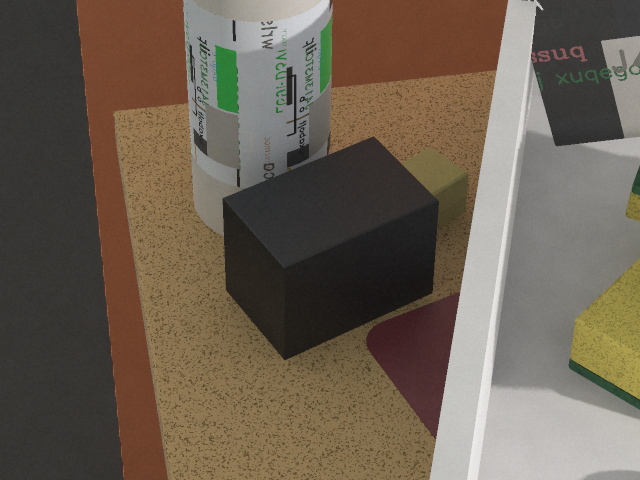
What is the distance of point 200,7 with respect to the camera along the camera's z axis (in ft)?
3.045

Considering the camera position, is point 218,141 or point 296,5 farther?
point 218,141

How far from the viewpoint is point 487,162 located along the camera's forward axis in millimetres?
815

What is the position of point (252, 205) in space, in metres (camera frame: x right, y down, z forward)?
(-0.034, -0.017, 0.945)

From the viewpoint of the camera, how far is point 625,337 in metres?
0.921

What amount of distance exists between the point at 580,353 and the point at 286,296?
0.150 meters

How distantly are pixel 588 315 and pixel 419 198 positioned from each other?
10.3 centimetres

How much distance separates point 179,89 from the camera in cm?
133.9

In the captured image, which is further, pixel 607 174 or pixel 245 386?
pixel 607 174

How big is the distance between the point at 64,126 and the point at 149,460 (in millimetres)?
577

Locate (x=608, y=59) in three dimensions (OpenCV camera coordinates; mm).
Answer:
(141, -88, 918)

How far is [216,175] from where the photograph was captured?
99.9 cm

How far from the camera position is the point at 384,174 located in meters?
0.963

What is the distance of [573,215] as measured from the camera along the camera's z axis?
1.037 metres

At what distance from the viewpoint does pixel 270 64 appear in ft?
3.079

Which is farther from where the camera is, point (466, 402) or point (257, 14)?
point (257, 14)

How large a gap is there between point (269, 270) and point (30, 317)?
969 millimetres
